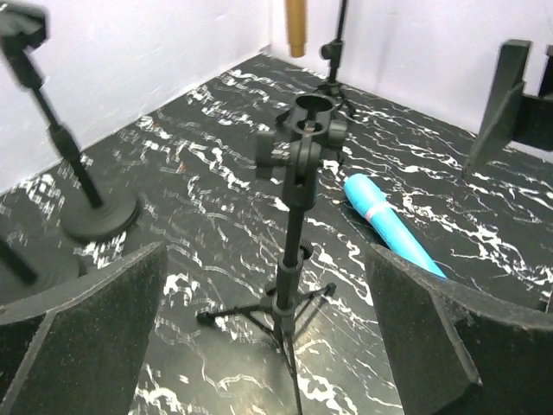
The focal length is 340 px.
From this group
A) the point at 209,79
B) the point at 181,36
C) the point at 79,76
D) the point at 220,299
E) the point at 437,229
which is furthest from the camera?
the point at 209,79

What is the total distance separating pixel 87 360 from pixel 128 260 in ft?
0.122

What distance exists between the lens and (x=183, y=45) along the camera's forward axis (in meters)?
0.660

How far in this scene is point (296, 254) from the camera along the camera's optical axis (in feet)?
0.793

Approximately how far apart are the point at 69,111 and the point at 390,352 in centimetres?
59.5

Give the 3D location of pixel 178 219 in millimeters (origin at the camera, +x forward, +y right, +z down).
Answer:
(488, -132, 13)

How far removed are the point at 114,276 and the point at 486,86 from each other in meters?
0.712

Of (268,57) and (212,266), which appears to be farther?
(268,57)

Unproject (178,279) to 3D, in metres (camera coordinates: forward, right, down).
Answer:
(0.425, -0.115, 0.087)

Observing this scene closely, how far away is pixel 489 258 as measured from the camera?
18.01 inches

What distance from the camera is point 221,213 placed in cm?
49.8

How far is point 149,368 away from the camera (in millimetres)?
354

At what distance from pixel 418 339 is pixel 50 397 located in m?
0.095

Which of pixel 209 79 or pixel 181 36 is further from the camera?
pixel 209 79

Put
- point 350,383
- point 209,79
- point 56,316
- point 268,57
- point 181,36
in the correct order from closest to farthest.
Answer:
1. point 56,316
2. point 350,383
3. point 181,36
4. point 209,79
5. point 268,57

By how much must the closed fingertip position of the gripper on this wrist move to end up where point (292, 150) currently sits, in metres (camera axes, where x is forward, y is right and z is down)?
(0.025, 0.013, -0.049)

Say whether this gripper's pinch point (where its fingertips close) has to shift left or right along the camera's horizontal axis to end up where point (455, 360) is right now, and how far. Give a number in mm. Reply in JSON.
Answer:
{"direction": "right", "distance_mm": 46}

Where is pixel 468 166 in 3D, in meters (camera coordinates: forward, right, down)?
(0.315, 0.186, -0.041)

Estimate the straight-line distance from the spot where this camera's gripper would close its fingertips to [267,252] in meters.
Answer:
0.308

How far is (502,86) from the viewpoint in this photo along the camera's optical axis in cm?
30.0

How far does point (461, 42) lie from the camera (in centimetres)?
59.3

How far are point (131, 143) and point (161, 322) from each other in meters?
0.346

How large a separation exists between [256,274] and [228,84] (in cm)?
47.7

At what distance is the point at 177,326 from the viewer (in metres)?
0.386

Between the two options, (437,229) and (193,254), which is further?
(437,229)

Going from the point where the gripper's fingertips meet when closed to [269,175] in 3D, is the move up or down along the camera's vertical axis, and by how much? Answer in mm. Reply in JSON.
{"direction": "up", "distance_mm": 37}

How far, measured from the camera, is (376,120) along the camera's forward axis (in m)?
0.663
